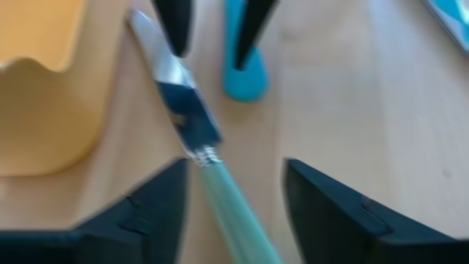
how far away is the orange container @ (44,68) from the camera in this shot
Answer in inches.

4.2 in

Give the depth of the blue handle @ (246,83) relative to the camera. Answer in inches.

6.2 in

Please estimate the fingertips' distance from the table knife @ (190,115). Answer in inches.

2.1 in

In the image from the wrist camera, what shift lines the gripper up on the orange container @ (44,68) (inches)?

2.6 in to the left and 1.4 in up

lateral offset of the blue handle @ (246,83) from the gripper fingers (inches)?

0.4 in to the right

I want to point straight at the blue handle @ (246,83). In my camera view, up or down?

up

